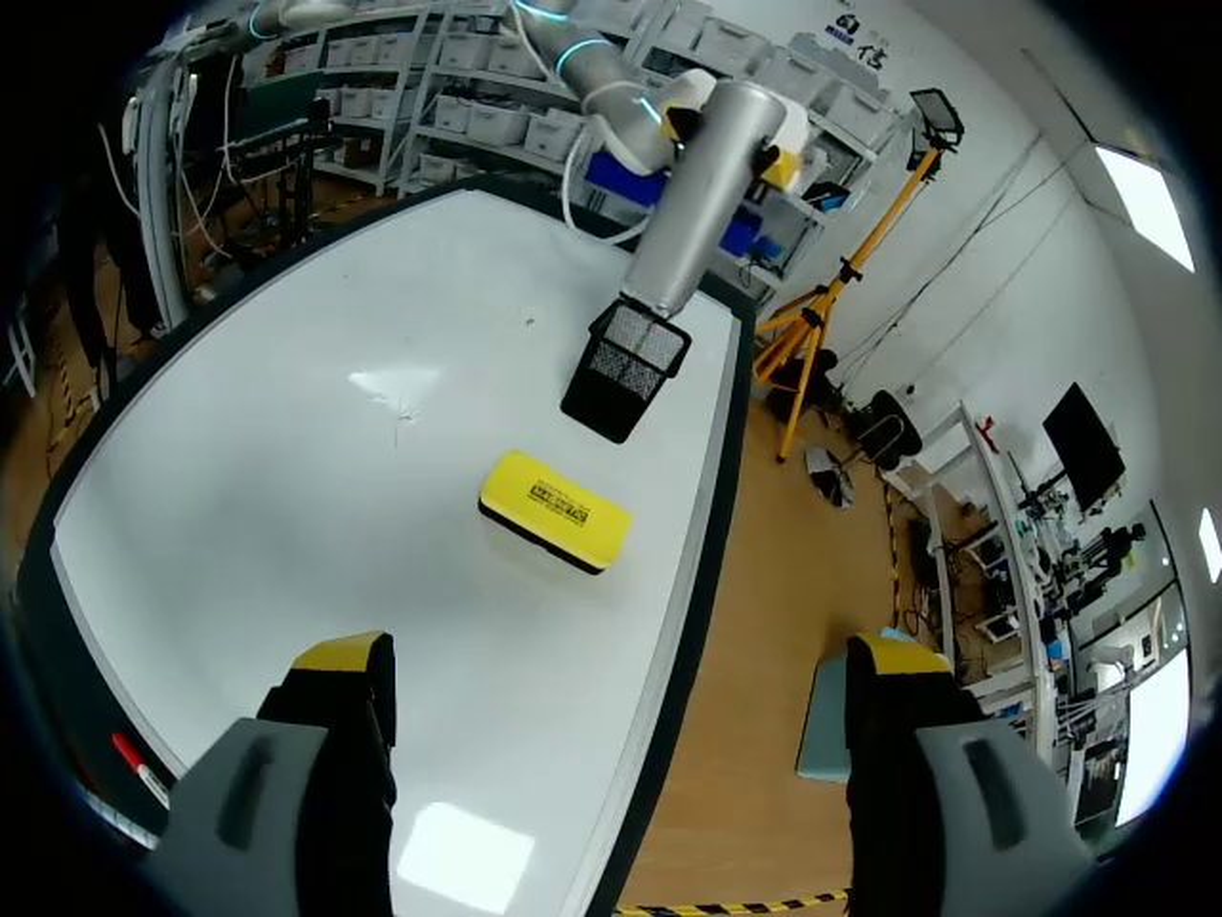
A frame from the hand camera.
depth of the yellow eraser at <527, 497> 283 millimeters
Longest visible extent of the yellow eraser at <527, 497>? 108 millimeters
